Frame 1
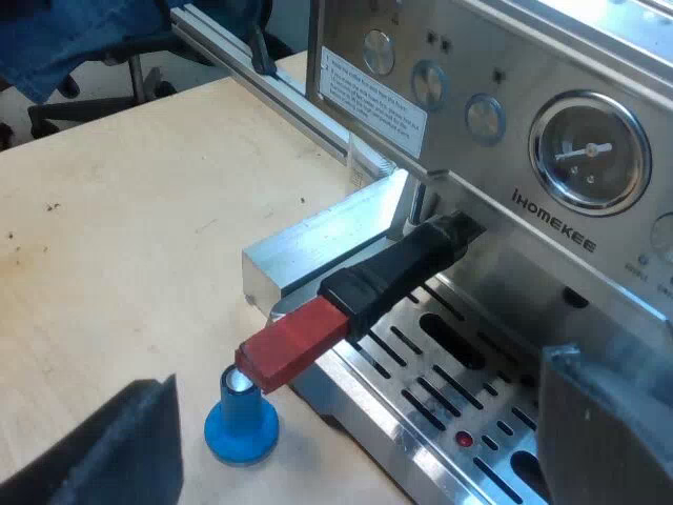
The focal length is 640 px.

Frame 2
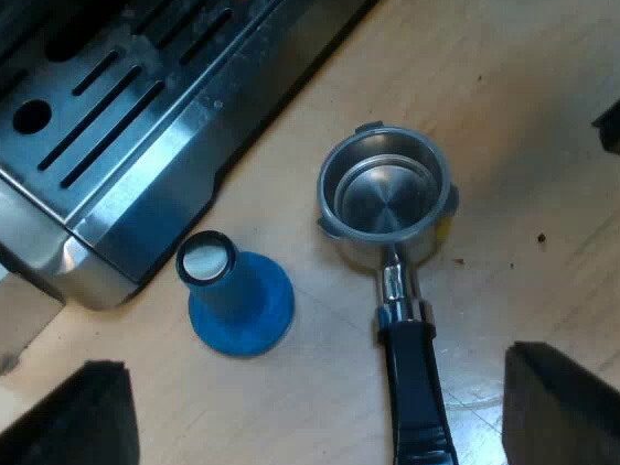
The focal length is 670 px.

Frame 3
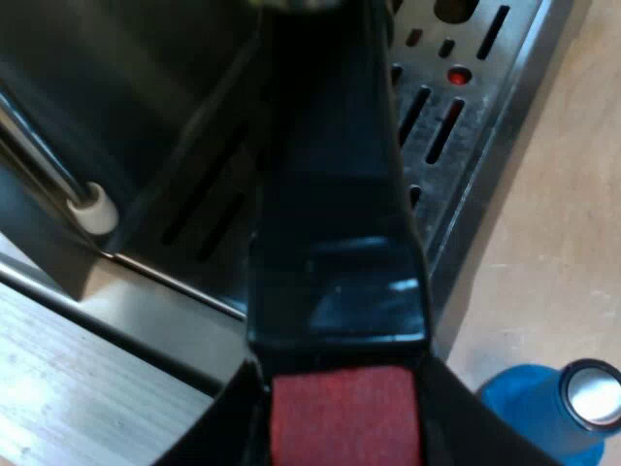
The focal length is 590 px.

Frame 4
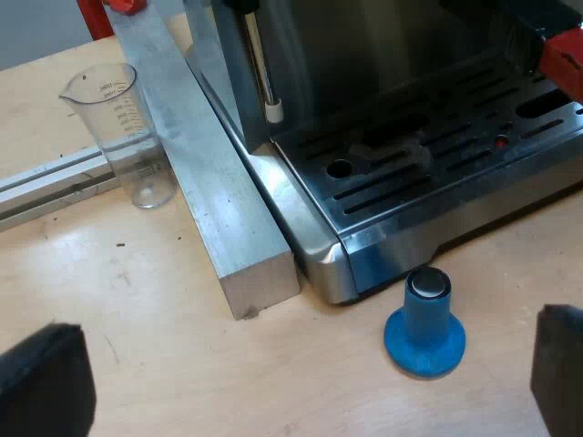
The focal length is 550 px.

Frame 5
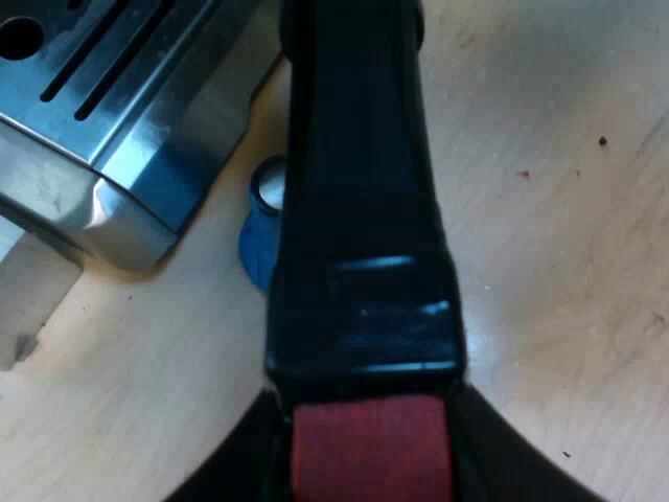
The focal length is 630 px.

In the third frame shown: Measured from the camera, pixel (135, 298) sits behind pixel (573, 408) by 0.037 m.
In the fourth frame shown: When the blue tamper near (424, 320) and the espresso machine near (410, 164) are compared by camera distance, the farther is the espresso machine.
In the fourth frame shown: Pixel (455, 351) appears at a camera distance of 0.343 m.
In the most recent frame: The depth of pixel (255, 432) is 0.090 m.
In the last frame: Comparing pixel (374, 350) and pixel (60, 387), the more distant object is pixel (60, 387).
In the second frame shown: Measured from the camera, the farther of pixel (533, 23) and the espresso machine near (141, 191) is pixel (533, 23).
